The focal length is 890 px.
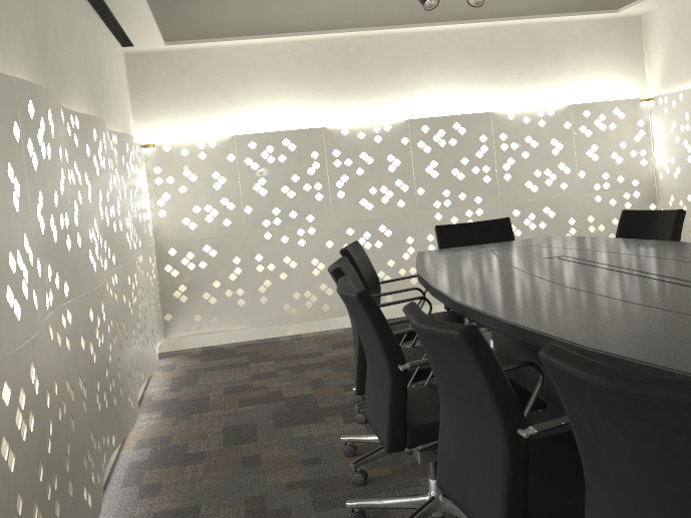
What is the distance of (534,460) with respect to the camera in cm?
201

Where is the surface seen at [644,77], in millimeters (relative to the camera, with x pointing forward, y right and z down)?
(6438, 2218, -1345)

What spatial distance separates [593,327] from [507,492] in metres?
0.51

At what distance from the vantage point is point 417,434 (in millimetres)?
2424

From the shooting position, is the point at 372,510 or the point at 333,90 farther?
the point at 333,90

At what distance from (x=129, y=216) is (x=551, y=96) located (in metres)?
3.26

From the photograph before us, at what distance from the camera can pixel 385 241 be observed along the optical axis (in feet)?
20.1

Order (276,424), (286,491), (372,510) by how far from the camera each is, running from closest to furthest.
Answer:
1. (372,510)
2. (286,491)
3. (276,424)

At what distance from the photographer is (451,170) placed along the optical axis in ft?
20.2

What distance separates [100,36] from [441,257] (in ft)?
7.34

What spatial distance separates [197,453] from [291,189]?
2.65m

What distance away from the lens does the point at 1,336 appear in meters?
1.93

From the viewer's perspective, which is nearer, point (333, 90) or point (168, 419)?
point (168, 419)

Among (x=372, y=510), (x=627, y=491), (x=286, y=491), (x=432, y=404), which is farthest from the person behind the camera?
(x=286, y=491)

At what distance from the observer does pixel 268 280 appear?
6050mm

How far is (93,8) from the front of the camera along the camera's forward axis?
443cm

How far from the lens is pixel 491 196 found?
6.22m

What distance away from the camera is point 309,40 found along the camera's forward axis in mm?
6095

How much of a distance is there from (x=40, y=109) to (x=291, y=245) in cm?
356

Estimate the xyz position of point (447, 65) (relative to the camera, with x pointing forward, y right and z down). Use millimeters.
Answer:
(6238, 728, -1377)

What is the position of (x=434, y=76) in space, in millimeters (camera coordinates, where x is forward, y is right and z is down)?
(6233, 633, -1296)

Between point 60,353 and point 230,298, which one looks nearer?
point 60,353

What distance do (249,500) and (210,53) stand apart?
372cm
